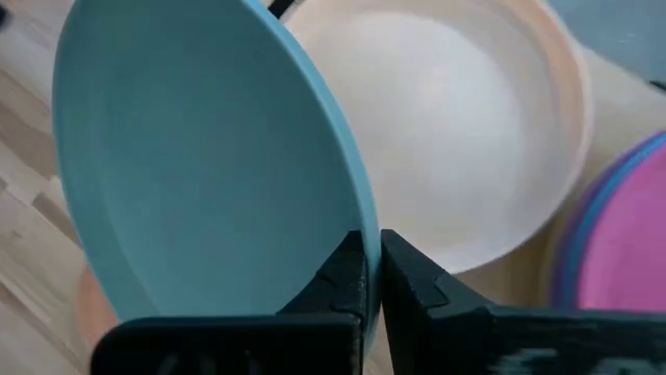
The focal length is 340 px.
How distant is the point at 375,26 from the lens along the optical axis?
226 mm

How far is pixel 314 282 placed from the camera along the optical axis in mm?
70

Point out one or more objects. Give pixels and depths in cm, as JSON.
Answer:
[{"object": "pink plate", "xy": [624, 240], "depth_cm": 16.8}, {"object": "cream plate", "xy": [447, 125], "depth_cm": 21.5}]

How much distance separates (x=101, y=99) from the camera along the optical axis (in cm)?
15.7

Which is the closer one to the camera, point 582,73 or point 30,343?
point 582,73

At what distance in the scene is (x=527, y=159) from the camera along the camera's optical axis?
20.8 cm

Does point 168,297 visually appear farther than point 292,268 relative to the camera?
Yes

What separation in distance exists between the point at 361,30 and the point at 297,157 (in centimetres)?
15.1

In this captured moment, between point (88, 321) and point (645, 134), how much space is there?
0.530 metres

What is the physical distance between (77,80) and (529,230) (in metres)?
0.252

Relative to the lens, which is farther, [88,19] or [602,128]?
[602,128]

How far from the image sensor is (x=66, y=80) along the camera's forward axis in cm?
15.3

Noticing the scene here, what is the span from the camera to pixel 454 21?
0.727 ft

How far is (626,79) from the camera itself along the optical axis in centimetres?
20.7

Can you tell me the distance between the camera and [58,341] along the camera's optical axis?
1.233ft

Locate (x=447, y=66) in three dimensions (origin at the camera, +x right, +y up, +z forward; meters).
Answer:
(0.071, 0.080, 0.219)

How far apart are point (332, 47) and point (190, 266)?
163 mm

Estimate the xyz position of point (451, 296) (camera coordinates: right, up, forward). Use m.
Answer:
(0.021, -0.021, 0.064)
